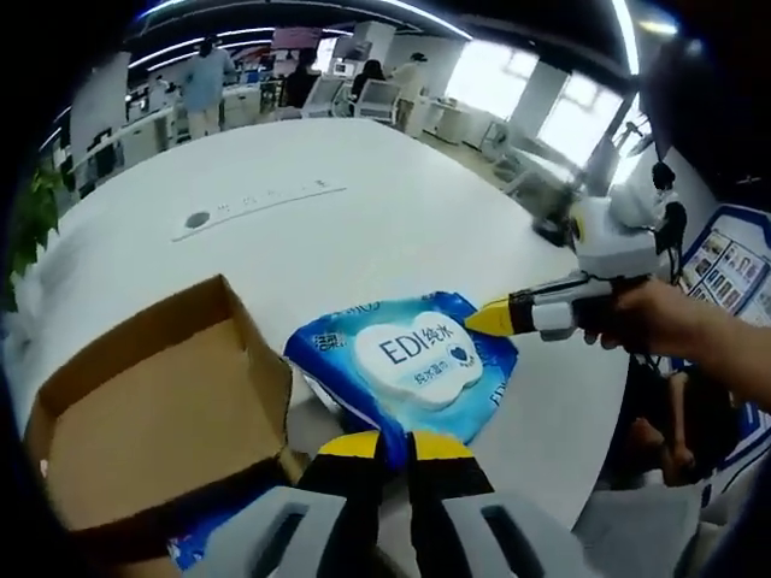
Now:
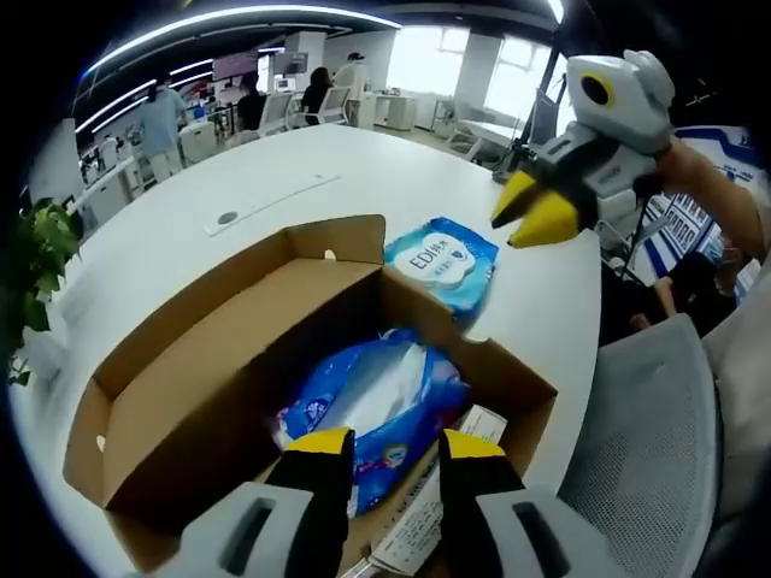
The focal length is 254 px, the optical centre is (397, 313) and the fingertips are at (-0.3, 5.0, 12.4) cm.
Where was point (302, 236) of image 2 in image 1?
[233, 300]
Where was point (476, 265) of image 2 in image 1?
[482, 377]
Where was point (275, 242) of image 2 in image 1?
[206, 291]
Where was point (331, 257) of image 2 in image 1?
[247, 361]
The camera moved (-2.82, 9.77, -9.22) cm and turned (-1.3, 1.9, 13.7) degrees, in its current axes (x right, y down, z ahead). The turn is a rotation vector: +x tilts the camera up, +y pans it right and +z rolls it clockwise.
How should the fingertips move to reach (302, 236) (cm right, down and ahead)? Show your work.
In image 1: (233, 300)
Lens distortion: too large to triangulate
Estimated depth: about 25.0 cm
Right of the camera: about -10.1 cm
Down from the camera: about -8.3 cm
Offset = (right, down, depth) - fingertips = (-10.1, -8.3, 25.0) - (-0.3, 5.0, 12.4) = (-9.8, -13.3, 12.6) cm
Between the fingers? no
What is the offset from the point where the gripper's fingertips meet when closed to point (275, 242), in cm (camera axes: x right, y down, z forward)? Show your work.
In image 1: (206, 291)
Lens distortion: too large to triangulate
Estimated depth: about 25.4 cm
Right of the camera: about -13.8 cm
Down from the camera: about -8.0 cm
Offset = (right, down, depth) - fingertips = (-13.8, -8.0, 25.4) - (-0.3, 5.0, 12.4) = (-13.5, -13.0, 13.0) cm
Between the fingers? no
